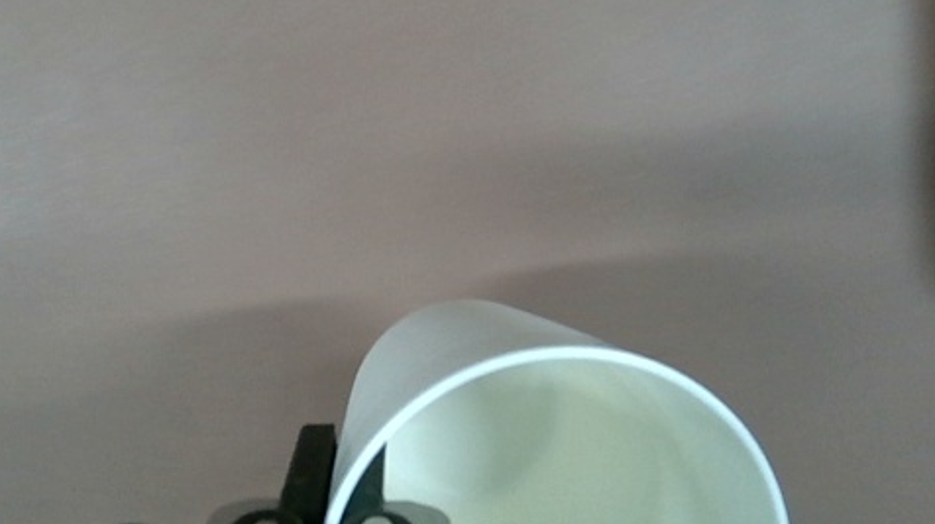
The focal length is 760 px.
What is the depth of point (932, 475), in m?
0.272
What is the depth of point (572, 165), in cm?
26.0
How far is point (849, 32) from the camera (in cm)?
26.1
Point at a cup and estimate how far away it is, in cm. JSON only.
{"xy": [513, 422], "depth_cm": 20.2}
